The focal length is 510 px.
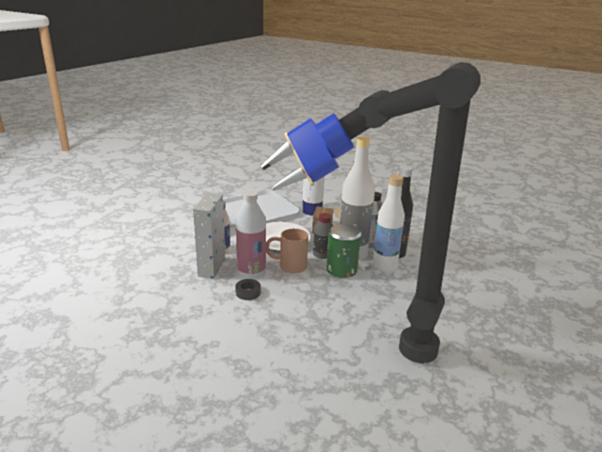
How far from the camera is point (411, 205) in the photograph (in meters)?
1.221

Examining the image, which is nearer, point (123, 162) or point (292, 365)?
point (292, 365)

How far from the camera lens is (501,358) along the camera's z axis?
37.93 inches

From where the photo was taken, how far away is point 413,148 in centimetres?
205.3

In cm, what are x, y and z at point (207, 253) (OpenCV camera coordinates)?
(-20.9, 6.2, 113.7)

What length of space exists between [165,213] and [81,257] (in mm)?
290

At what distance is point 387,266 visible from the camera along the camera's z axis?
1218 millimetres

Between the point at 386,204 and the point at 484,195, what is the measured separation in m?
0.636

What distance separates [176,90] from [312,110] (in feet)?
2.636

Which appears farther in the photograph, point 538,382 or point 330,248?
point 330,248

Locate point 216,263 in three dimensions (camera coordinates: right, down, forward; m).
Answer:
(-0.195, 0.086, 1.175)

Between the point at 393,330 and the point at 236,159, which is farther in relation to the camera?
the point at 236,159

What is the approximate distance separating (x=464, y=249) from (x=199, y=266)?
26.84 inches

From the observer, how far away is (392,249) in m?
1.196

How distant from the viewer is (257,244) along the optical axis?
3.712ft

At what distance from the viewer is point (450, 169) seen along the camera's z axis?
78.3 cm

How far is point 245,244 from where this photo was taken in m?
1.129
